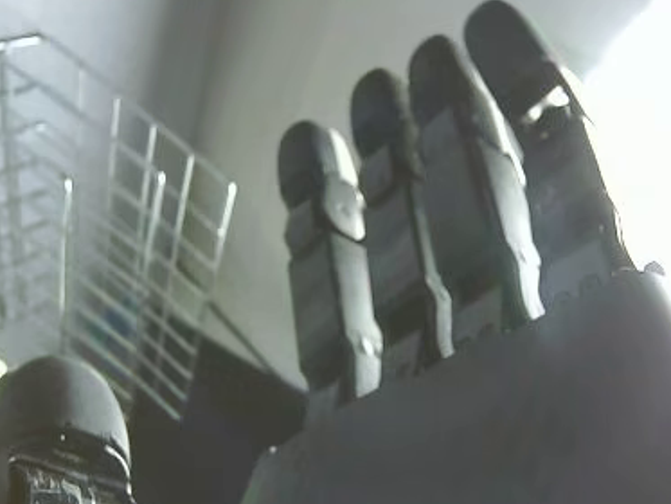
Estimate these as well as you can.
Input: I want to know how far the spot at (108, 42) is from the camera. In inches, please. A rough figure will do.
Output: about 15 inches
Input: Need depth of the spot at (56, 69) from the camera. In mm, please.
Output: about 358 millimeters
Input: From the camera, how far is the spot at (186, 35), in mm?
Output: about 431 millimeters
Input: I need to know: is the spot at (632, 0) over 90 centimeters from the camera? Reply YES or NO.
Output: NO
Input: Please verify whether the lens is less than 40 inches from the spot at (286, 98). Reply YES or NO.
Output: YES
